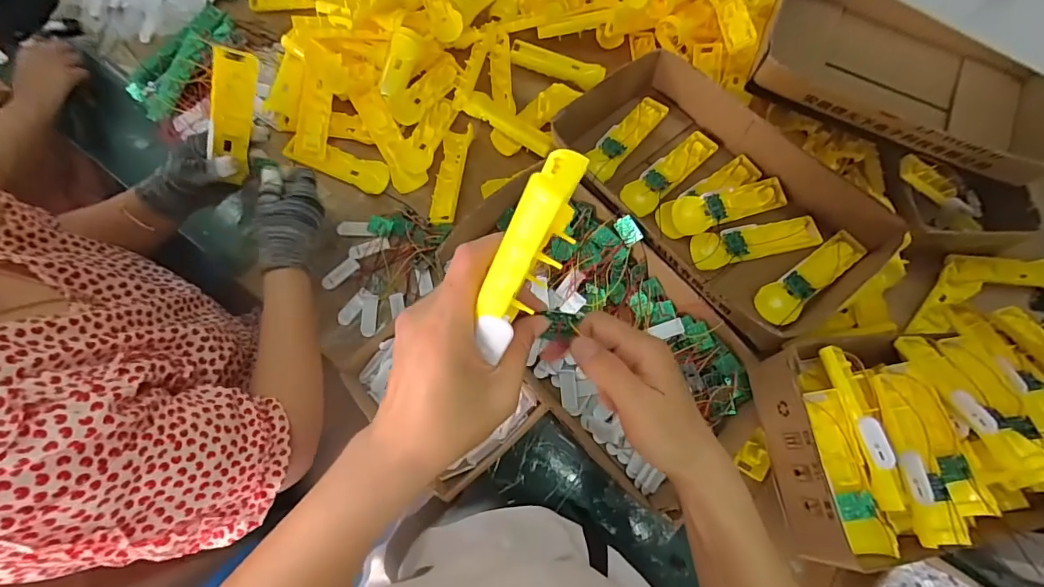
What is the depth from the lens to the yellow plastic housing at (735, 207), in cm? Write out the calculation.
Edge pixels: (671, 221), (781, 186)
Actual size across the line of sight ≈ 15.8 cm
Apparent size = √((781 − 671)² + (221 − 186)²) = 115 px
Focal length ≈ 460 px
Distance = focal length × actual size ÷ apparent size = 460 × 15.8 ÷ 115 = 63.2 cm
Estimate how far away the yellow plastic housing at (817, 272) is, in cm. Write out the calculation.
Edge pixels: (763, 318), (851, 236)
Actual size across the line of sight ≈ 15.5 cm
Apparent size = √((851 − 763)² + (318 − 236)²) = 120 px
Distance = focal length × actual size ÷ apparent size = 460 × 15.5 ÷ 120 = 59.4 cm
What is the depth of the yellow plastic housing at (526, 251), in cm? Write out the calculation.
Edge pixels: (578, 152), (485, 360)
Actual size across the line of sight ≈ 11.0 cm
Apparent size = √((578 − 485)² + (360 − 152)²) = 228 px
Distance = focal length × actual size ÷ apparent size = 460 × 11.0 ÷ 228 = 22.2 cm
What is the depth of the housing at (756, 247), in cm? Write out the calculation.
Edge pixels: (690, 255), (817, 226)
Actual size across the line of sight ≈ 17.5 cm
Apparent size = √((817 − 690)² + (255 − 226)²) = 130 px
Distance = focal length × actual size ÷ apparent size = 460 × 17.5 ÷ 130 = 61.9 cm
